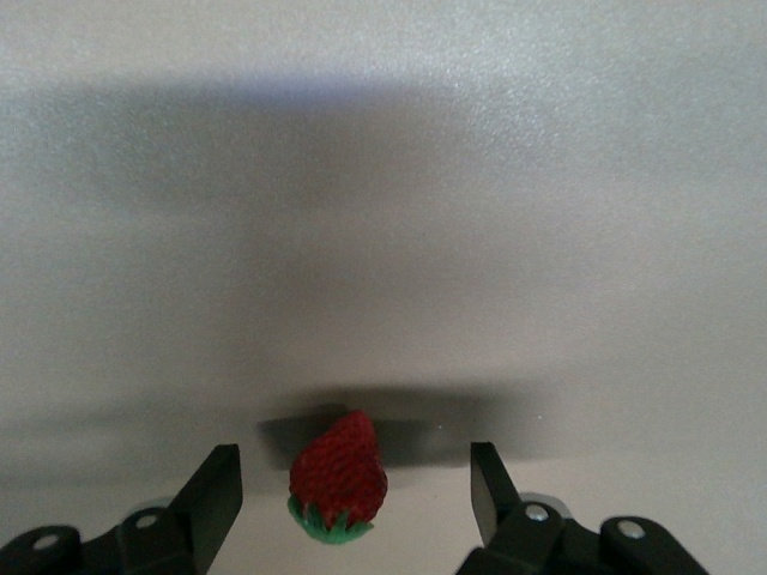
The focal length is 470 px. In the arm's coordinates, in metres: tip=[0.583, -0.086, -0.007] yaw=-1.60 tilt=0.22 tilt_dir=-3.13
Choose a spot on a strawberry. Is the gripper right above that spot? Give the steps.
Strawberry: at (339, 484)
Spot straight below the gripper: (356, 458)
Error right in the picture ≈ -0.003 m
Error up in the picture ≈ 0.012 m, after correcting for the viewing angle (in raw pixels, the point is below the landing spot)
Picture right, in the arm's axes = (cos(yaw), sin(yaw)) = (cos(-1.60), sin(-1.60)) = (-0.029, -1.000)
Picture up, in the arm's axes = (-sin(yaw), cos(yaw)) = (1.000, -0.029)
Move = error right × picture right + error up × picture up = -0.003 × (-0.029, -1.000) + 0.012 × (1.000, -0.029) = (0.012, 0.003) m
New position = tip + move = (0.583, -0.086) + (0.012, 0.003) = (0.595, -0.083) m
Distance to move = √(0.012² + 0.003²) = 0.012 m
Lined up (within 0.02 m)? 0.012 < 0.02, so yes
